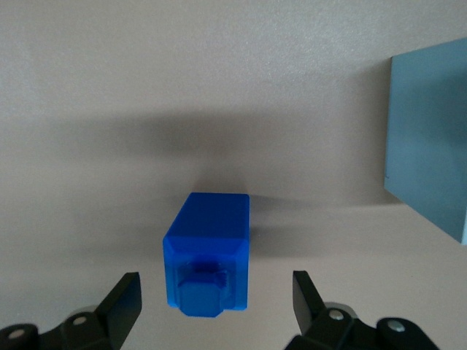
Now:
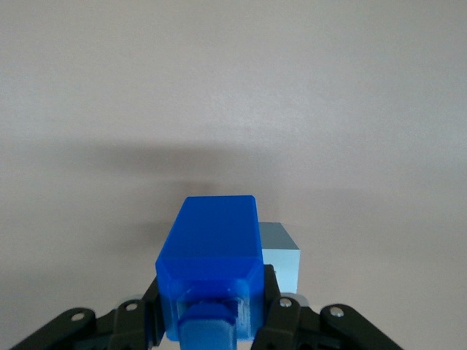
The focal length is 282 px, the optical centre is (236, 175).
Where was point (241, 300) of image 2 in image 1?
moved
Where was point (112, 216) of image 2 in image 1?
[236, 72]
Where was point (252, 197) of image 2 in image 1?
moved
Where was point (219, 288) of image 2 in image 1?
moved
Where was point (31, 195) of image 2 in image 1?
[101, 50]
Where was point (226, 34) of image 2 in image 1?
out of view
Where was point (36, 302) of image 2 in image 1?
[136, 223]
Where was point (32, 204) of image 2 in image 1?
[106, 66]
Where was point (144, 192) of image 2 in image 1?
[288, 18]
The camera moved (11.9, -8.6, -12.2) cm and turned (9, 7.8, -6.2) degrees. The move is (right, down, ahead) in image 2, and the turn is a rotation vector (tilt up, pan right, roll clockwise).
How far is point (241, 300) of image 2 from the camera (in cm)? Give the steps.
Same point in image 1: it moved, so can't triangulate
Depth by eye ≈ 11.6 cm
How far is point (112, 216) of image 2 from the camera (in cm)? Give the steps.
Same point in image 1: (236, 72)
Lens distortion: small
Corrected for the turn = (236, 72) rotated by (-9, -7.8, 6.2) degrees = (207, 118)
Parallax in y = 118 - 216 = -98 px
Pixels from centre = 118 - 175 = -57 px
Depth = (focal length · move down - pixels from centre · move ahead) / parallax = (282 · (-8.6) - (-57) · (-12.2)) / (-98) = (-2425.2 - 695.4) / (-98) = -3120.6 / (-98) = 31.8 cm
